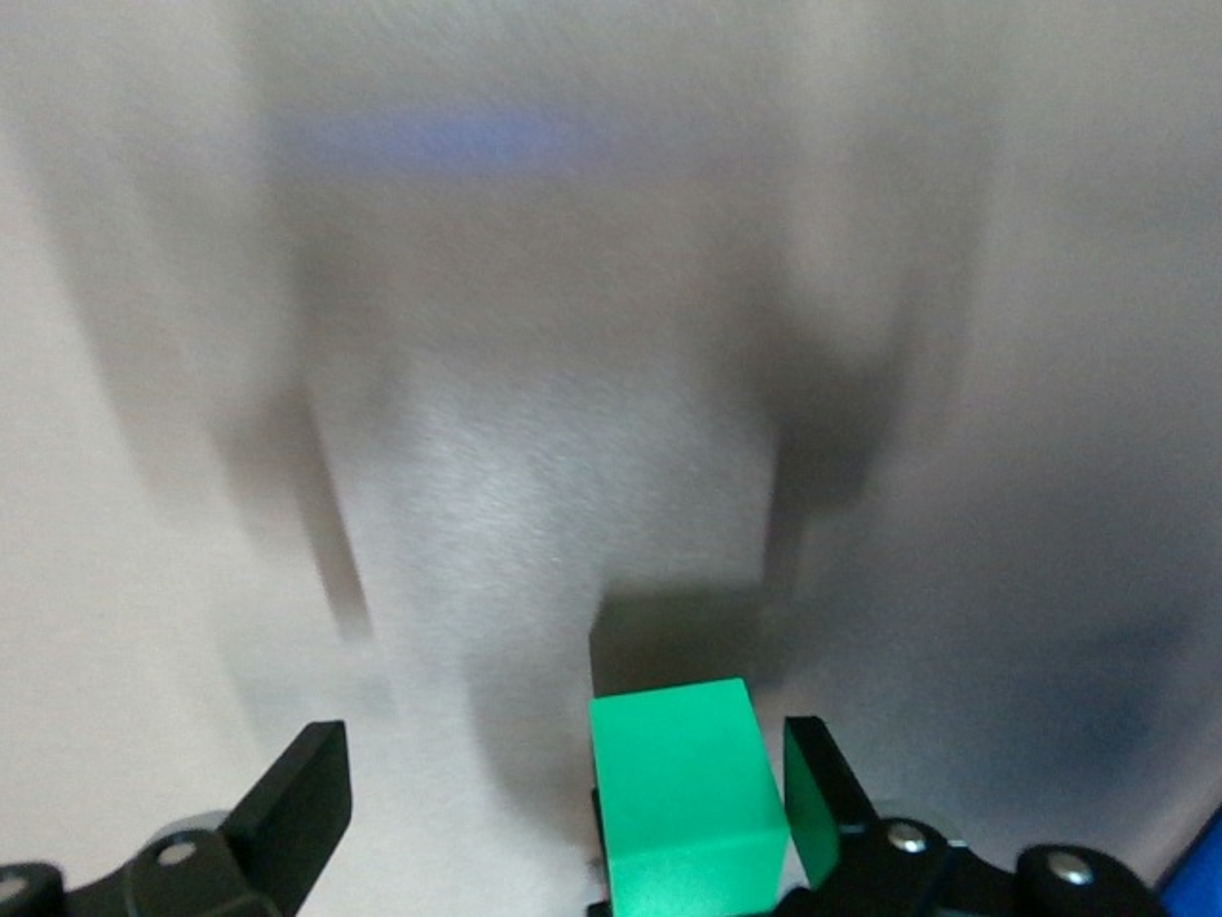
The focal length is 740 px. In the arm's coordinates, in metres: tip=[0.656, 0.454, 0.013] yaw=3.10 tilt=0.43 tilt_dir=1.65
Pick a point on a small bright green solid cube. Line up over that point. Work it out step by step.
Small bright green solid cube: at (690, 801)
Where the gripper would land: (566, 671)
Offset right in the image ≈ 0.024 m
Offset up in the image ≈ 0.009 m (measured in the arm's xy plane; from this camera angle, the point appears below the landing spot)
Image right, in the arm's axes = (cos(yaw), sin(yaw)) = (cos(3.10), sin(3.10)) = (-0.999, 0.042)
Image up, in the arm's axes = (-sin(yaw), cos(yaw)) = (-0.042, -0.999)
Move = offset right * image right + offset up * image up = 0.024 * (-0.999, 0.042) + 0.009 * (-0.042, -0.999) = (-0.024, -0.008) m
Target = tip + move = (0.656, 0.454) + (-0.024, -0.008) = (0.632, 0.446) m
Distance to move = sqrt((-0.024)^2 + (-0.008)^2) = 0.025 m
Lined up to begin with (within 0.02 m)? 0.025 >= 0.02, so no
